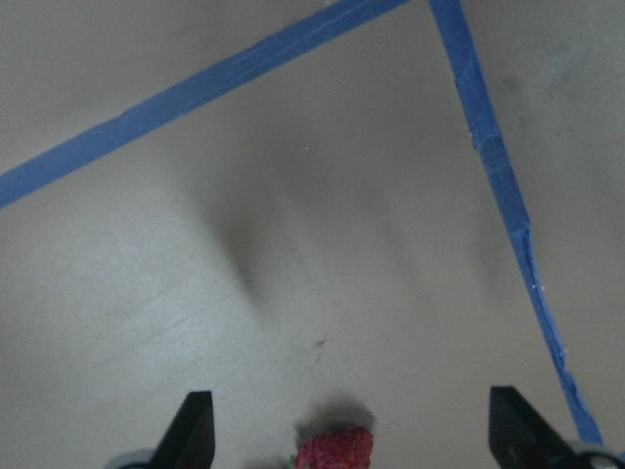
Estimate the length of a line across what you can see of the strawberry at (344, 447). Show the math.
Real size ≈ 3.0 cm
Endpoints: (301, 447), (371, 447)
Apparent size = 371 - 301 = 70 px
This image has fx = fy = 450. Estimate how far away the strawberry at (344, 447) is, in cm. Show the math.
Distance = focal length × real size / apparent size = 450 × 3.0 / 70 = 19.3 cm
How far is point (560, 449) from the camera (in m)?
0.11
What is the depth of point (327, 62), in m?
0.16
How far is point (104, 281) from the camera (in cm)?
17.4
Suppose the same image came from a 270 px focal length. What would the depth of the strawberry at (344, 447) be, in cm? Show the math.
Distance = focal length × real size / apparent size = 270 × 3.0 / 70 = 11.6 cm
